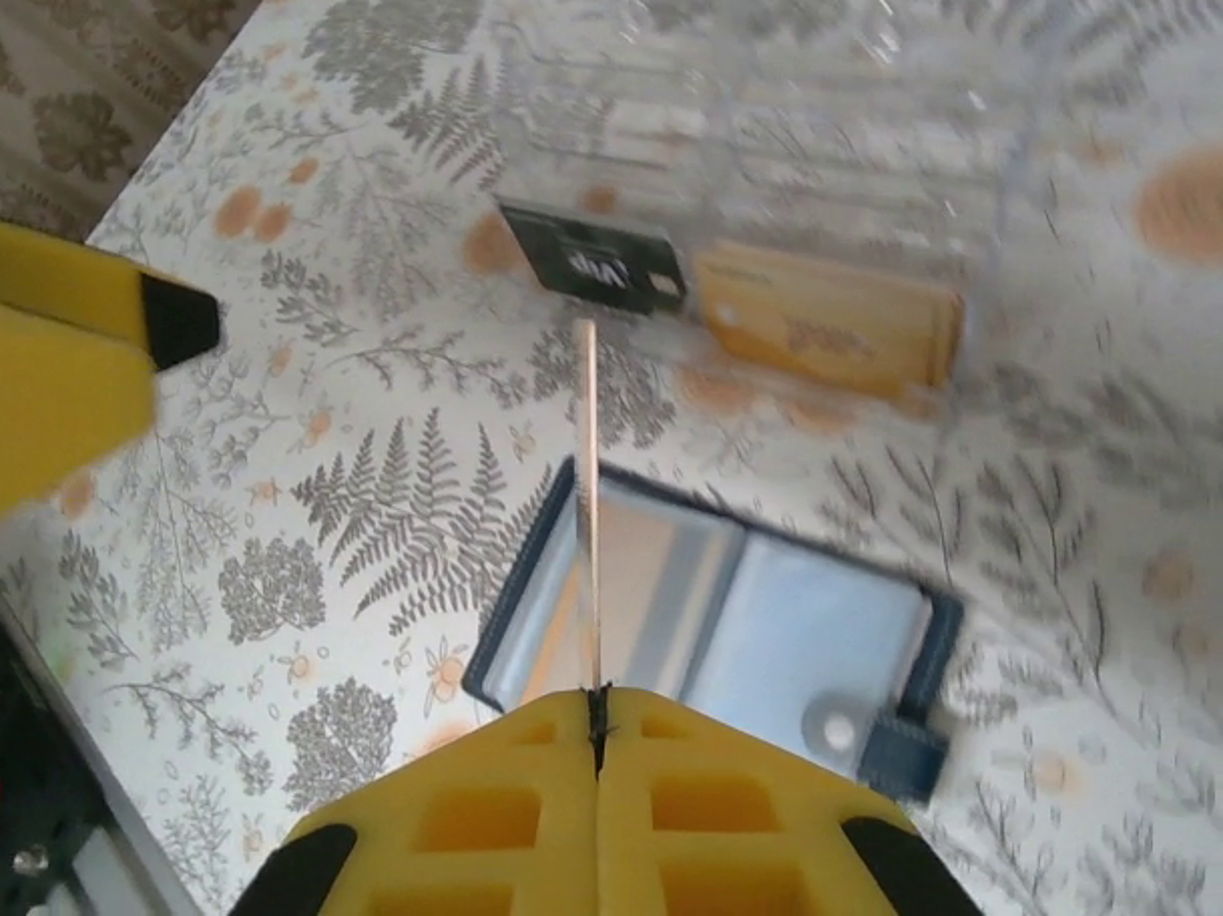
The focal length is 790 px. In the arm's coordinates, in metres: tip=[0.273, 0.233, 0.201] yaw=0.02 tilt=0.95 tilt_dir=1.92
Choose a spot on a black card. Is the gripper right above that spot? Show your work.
Black card: at (591, 258)
Going straight down, the gripper lands at: (835, 773)
Offset right in the picture: about -0.063 m
Offset up in the picture: about 0.195 m
Picture right, in the arm's axes = (cos(yaw), sin(yaw)) = (cos(0.02), sin(0.02)) = (1.000, 0.020)
Picture up, in the arm's axes = (-sin(yaw), cos(yaw)) = (-0.020, 1.000)
Move = offset right * picture right + offset up * picture up = -0.063 * (1.000, 0.020) + 0.195 * (-0.020, 1.000) = (-0.067, 0.194) m
Target = tip + move = (0.273, 0.233) + (-0.067, 0.194) = (0.206, 0.427) m
Distance to move = sqrt((-0.067)^2 + 0.194^2) = 0.205 m
Lined up (within 0.02 m)? 0.205 >= 0.02, so no
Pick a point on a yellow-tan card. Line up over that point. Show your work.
Yellow-tan card: at (822, 318)
Going straight down, the gripper lands at: (835, 773)
Offset right in the picture: about 0.023 m
Offset up in the picture: about 0.140 m
Picture right, in the arm's axes = (cos(yaw), sin(yaw)) = (cos(0.02), sin(0.02)) = (1.000, 0.020)
Picture up, in the arm's axes = (-sin(yaw), cos(yaw)) = (-0.020, 1.000)
Move = offset right * picture right + offset up * picture up = 0.023 * (1.000, 0.020) + 0.140 * (-0.020, 1.000) = (0.020, 0.140) m
Target = tip + move = (0.273, 0.233) + (0.020, 0.140) = (0.293, 0.373) m
Distance to move = sqrt(0.020^2 + 0.140^2) = 0.141 m
Lined up already (within 0.02 m)? 0.141 >= 0.02, so no
